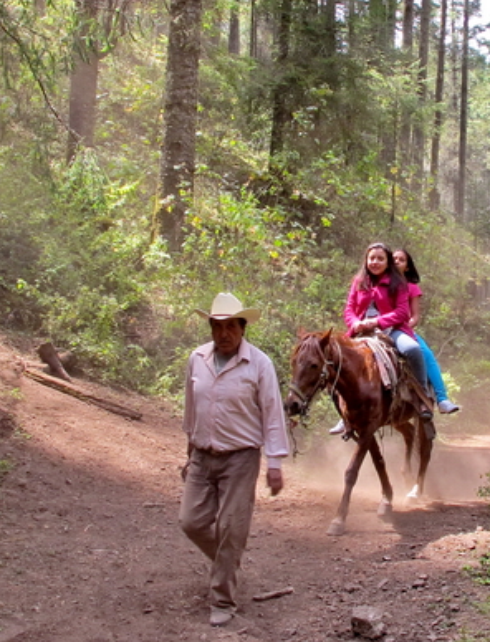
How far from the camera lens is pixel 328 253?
54.2 feet

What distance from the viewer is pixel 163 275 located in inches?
477

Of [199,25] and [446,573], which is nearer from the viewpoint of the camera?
[446,573]

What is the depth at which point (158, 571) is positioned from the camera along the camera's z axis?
637cm

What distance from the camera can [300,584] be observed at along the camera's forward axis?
6.26m

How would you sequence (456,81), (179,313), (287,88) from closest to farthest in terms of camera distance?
(179,313) < (287,88) < (456,81)

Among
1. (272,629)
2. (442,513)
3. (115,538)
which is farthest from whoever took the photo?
(442,513)

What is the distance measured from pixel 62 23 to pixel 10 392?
4201mm

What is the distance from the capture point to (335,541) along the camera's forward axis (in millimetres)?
7339

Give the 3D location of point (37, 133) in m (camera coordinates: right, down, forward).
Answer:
(-2.28, -2.07, 8.18)

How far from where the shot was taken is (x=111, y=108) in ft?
65.0

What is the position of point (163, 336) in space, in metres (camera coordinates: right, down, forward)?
(-1.29, 0.23, 11.99)

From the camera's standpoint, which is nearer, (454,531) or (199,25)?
(454,531)

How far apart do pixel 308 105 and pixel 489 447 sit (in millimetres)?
9509

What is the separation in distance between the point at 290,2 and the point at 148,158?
492cm

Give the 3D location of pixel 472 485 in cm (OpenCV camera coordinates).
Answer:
(311, 223, 1024)

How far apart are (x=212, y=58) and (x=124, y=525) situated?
1168 centimetres

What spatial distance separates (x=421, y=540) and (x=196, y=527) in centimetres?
260

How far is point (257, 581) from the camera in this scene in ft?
20.7

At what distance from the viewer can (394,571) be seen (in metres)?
6.25

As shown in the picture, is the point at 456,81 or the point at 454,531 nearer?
the point at 454,531

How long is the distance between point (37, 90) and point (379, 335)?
17.1 ft

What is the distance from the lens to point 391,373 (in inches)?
325
